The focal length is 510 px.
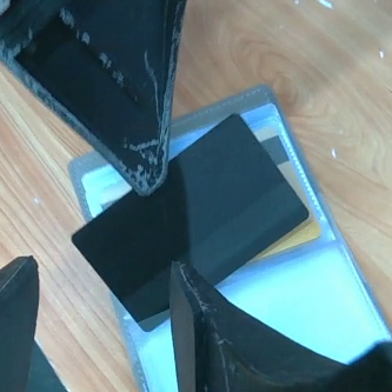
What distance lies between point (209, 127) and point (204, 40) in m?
0.052

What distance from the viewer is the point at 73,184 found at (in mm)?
241

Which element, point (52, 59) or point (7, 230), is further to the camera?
point (7, 230)

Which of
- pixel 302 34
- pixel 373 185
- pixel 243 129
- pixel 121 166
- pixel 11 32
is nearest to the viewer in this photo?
pixel 11 32

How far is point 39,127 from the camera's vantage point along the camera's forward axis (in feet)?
0.838

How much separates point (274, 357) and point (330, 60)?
0.203 m

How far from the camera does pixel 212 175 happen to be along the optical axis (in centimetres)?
21.1

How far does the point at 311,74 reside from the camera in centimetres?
25.2

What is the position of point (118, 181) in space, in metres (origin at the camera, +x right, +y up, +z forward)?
(-0.037, 0.007, 0.233)

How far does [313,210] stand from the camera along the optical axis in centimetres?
22.3

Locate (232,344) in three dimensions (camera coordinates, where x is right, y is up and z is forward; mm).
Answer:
(6, -25, 85)

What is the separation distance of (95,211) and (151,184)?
0.145 ft

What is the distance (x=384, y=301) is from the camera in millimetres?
220

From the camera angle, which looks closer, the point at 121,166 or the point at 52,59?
the point at 52,59

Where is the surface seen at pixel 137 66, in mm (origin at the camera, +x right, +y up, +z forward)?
(-21, 45, 174)

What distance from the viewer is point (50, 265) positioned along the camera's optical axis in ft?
0.768

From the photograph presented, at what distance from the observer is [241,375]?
6.5 cm

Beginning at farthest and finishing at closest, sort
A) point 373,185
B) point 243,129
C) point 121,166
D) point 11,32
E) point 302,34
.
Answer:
point 302,34 → point 373,185 → point 243,129 → point 121,166 → point 11,32

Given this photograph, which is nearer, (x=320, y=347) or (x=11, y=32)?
(x=11, y=32)

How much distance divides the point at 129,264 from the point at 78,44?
0.090 meters

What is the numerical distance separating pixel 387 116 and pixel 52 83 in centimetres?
15.5

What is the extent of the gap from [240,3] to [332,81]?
63 mm

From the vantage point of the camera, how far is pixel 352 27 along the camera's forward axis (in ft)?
0.846
